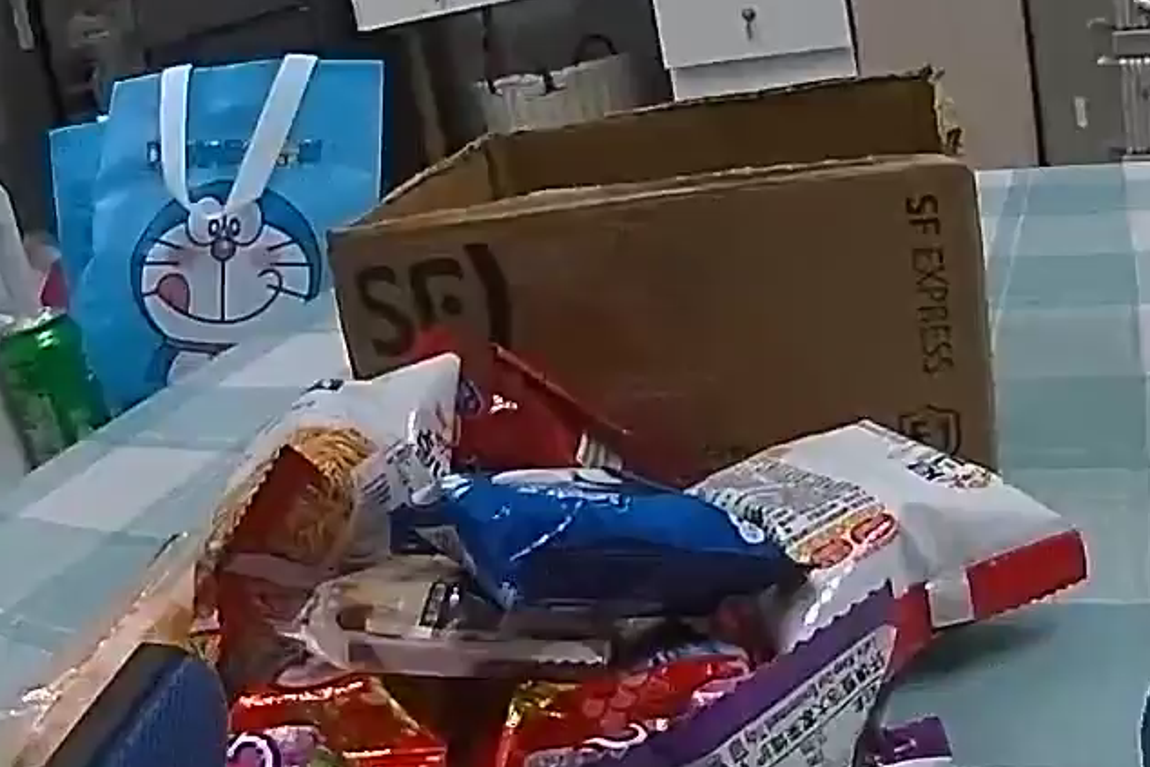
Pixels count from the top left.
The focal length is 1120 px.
[INFO] estimated depth of the blue packet at [546, 539]: 9 inches.
[INFO] breadth of the blue packet at [546, 539]: 1 inch.
[INFO] the cardboard box at [748, 269] depth: 14 inches.
